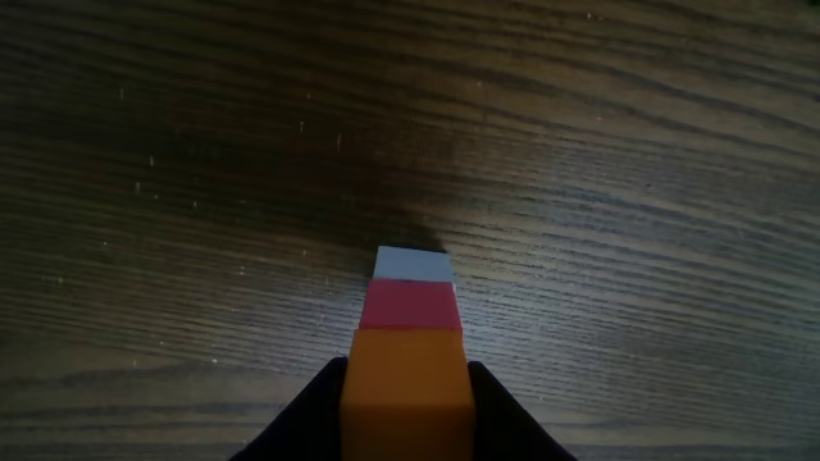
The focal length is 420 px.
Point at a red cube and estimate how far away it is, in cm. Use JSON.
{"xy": [410, 307], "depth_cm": 10.7}
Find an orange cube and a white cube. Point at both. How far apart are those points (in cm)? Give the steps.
Orange cube: at (404, 392), depth ≈ 7.6 cm
White cube: at (415, 264), depth ≈ 13.8 cm
Difference in the image plane ≈ 1.9 cm
Depth difference = 13.8 - 7.6 = 6.2 cm
Distance = sqrt(difference in the image plane^2 + depth difference^2) = sqrt(1.9^2 + 6.2^2) = 6.5 cm
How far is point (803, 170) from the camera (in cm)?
14.2
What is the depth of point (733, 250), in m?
0.15
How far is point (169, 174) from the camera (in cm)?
14.4
